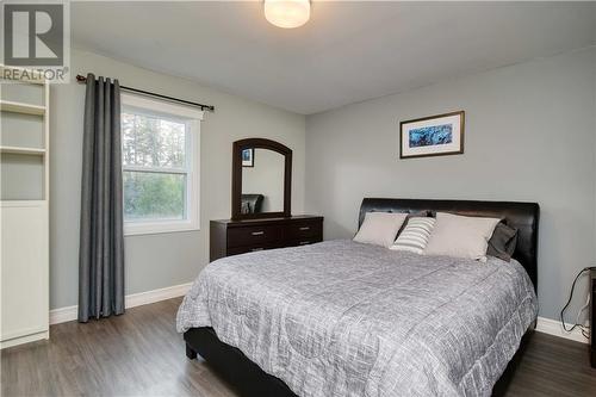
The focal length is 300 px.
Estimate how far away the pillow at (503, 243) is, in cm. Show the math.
Opposite edges: (506, 220), (495, 257)
Actual size ≈ 32.3 cm
Size in the image = √((506 − 495)² + (257 − 220)²) = 39 px
Distance = focal length × actual size / size in the image = 300 × 32.3 / 39 = 248.5 cm
